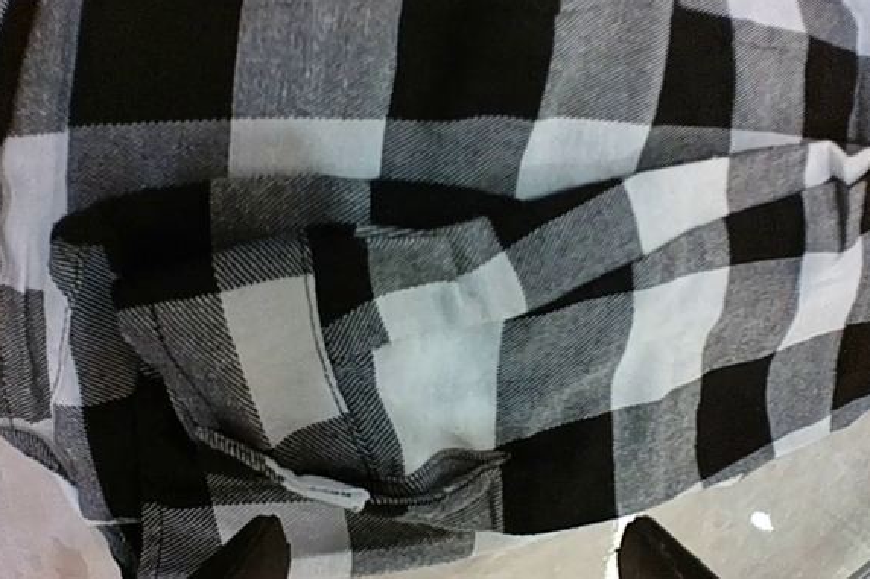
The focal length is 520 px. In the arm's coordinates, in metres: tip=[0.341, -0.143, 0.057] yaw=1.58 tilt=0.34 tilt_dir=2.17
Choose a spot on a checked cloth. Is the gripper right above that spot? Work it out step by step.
Checked cloth: pixel (466, 236)
Spot straight below the gripper: (418, 467)
Gap right in the image ≈ 0.014 m
Gap up in the image ≈ 0.054 m
Image right, in the arm's axes = (cos(yaw), sin(yaw)) = (cos(1.58), sin(1.58)) = (-0.009, 1.000)
Image up, in the arm's axes = (-sin(yaw), cos(yaw)) = (-1.000, -0.009)
Move = gap right · image right + gap up · image up = 0.014 · (-0.009, 1.000) + 0.054 · (-1.000, -0.009) = (-0.054, 0.014) m
Target = tip + move = (0.341, -0.143) + (-0.054, 0.014) = (0.287, -0.129) m
Distance to move = √((-0.054)² + 0.014²) = 0.056 m
Lined up (within 0.02 m)? 0.056 ≥ 0.02, so no
